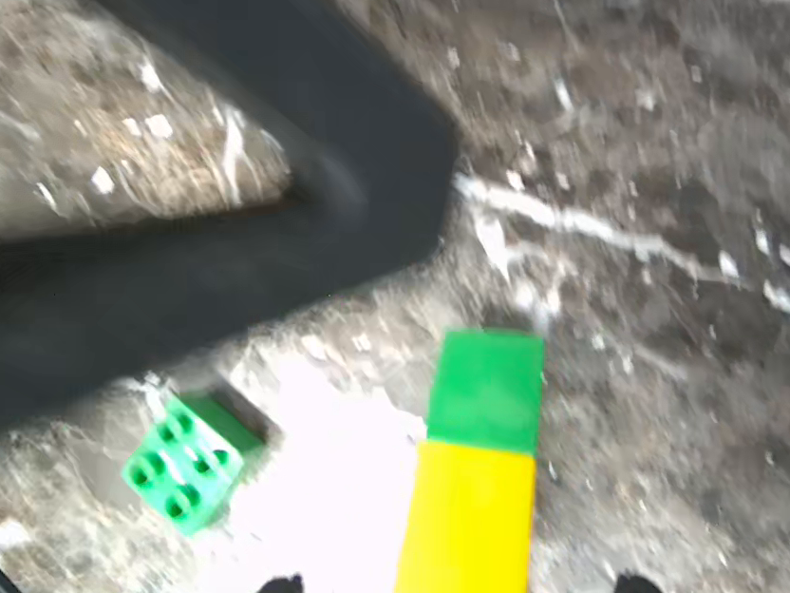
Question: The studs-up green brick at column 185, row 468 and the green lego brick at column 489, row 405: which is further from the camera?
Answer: the studs-up green brick

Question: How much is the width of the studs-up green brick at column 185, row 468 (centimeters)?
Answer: 3.3 centimetres

